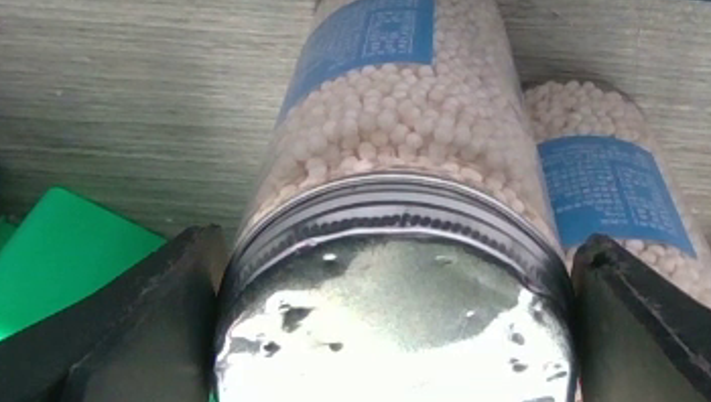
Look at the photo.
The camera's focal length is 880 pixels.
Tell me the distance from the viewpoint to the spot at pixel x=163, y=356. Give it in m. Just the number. 0.117
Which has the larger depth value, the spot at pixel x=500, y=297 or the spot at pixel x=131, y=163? spot at pixel x=131, y=163
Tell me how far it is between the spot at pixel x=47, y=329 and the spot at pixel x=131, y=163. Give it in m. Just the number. 0.196
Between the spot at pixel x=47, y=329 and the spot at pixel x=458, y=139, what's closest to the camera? spot at pixel x=47, y=329
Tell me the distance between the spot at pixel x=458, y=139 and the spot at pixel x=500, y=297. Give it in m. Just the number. 0.033
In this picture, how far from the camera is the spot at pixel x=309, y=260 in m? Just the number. 0.124
